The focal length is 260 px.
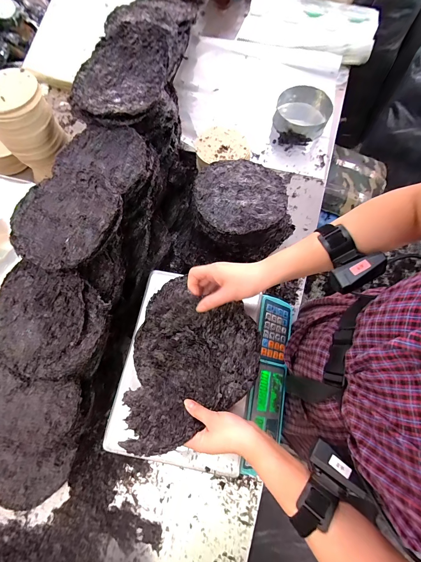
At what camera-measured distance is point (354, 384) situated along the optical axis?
0.307 m

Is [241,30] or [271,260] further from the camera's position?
[241,30]

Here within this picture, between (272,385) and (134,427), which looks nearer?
(134,427)

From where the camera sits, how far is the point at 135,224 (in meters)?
0.587

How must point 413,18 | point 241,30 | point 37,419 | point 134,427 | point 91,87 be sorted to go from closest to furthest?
point 134,427 < point 37,419 < point 91,87 < point 241,30 < point 413,18

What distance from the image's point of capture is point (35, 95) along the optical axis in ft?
1.957

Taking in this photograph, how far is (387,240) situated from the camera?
34.2 centimetres

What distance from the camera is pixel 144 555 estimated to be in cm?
51.8

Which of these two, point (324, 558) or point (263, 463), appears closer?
point (324, 558)

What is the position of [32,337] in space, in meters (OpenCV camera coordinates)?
(-0.315, 0.100, 0.456)

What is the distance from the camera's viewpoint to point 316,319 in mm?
460

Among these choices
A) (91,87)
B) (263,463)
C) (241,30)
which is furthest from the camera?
(241,30)

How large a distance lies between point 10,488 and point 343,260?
765mm

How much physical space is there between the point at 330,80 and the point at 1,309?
130.1cm

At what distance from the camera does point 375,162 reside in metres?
1.076

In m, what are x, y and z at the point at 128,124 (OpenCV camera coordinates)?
(-0.174, -0.334, 0.552)

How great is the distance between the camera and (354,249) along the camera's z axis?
0.353 m

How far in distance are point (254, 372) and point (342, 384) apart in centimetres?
13.5

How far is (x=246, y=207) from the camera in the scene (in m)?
0.548

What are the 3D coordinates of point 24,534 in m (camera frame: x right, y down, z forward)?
(-0.379, 0.515, 0.525)

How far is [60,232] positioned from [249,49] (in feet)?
3.385

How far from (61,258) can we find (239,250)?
0.356 metres

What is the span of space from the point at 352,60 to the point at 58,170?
45.57 inches
